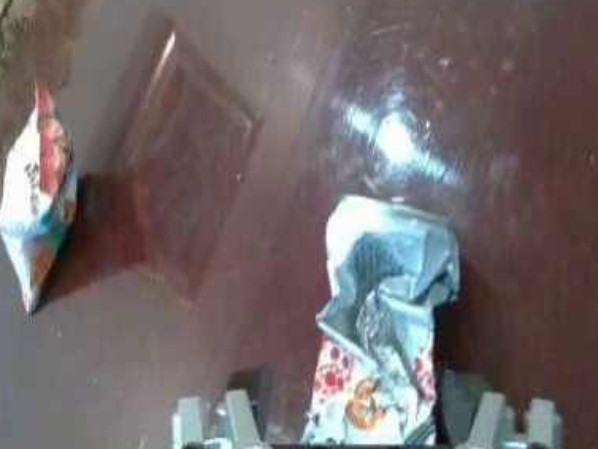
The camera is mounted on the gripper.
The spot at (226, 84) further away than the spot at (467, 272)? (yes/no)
Yes

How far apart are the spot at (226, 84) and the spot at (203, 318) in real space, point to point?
0.12 m

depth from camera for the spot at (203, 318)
0.29 m

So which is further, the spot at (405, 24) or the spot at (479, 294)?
The spot at (405, 24)

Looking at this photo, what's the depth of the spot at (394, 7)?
0.28 m

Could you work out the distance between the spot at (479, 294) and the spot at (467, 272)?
0.01 m

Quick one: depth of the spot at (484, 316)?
0.20 m

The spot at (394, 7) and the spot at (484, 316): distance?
0.14 m

